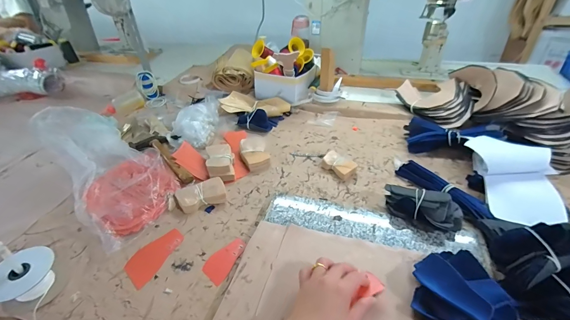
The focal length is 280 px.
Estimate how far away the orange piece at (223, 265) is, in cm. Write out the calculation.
Endpoints: (240, 238), (209, 279)
Real span ≈ 9.2 cm
Apparent span = √((240 - 209)² + (279 - 238)²) = 51 px
Distance from the camera = focal length · real span / apparent span = 280 · 9.2 / 51 = 50.5 cm
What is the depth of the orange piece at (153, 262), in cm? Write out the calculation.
Endpoints: (130, 279), (178, 230)
Real span ≈ 12.8 cm
Apparent span = √((178 - 130)² + (279 - 230)²) = 69 px
Distance from the camera = focal length · real span / apparent span = 280 · 12.8 / 69 = 51.9 cm
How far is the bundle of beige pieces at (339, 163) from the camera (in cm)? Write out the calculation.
Endpoints: (324, 155), (353, 174)
Real span ≈ 8.4 cm
Apparent span = √((353 - 324)² + (174 - 155)²) = 35 px
Distance from the camera = focal length · real span / apparent span = 280 · 8.4 / 35 = 67.2 cm
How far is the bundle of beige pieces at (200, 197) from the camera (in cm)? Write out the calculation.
Endpoints: (176, 203), (225, 188)
Real span ≈ 11.3 cm
Apparent span = √((225 - 176)² + (203 - 188)²) = 51 px
Distance from the camera = focal length · real span / apparent span = 280 · 11.3 / 51 = 62.0 cm
